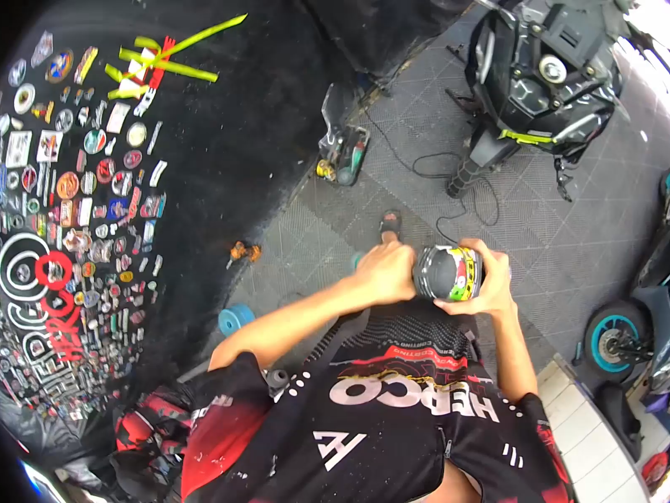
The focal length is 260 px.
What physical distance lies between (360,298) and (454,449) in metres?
0.232

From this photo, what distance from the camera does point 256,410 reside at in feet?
0.757

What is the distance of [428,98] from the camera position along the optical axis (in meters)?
1.328

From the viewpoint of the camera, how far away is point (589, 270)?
1.035 metres

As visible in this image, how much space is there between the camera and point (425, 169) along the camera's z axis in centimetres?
136.9

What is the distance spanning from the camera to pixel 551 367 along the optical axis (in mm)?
1050

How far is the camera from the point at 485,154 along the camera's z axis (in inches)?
31.46

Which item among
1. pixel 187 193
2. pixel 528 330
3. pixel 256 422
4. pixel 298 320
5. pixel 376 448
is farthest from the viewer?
pixel 528 330

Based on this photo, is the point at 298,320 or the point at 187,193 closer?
the point at 298,320

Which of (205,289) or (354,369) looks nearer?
(354,369)

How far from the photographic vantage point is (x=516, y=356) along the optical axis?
320 mm

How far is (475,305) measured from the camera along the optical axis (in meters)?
0.331

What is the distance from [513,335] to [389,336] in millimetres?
208

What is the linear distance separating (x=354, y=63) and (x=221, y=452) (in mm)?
1493

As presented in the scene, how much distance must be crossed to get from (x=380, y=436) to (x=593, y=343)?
1.877m

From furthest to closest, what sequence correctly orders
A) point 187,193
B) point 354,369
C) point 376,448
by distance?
point 187,193 → point 354,369 → point 376,448

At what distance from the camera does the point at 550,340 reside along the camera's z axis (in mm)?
1132

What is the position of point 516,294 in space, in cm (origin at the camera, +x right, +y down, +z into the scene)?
(106.0, 25.7, 122.6)

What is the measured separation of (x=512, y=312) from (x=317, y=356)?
1.013 ft

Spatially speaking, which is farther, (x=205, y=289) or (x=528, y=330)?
(x=205, y=289)

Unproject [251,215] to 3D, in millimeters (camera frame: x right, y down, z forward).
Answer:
(-524, -221, 1550)

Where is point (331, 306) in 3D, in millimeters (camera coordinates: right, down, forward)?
(-5, 76, 354)

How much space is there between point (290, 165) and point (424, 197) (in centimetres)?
80.1
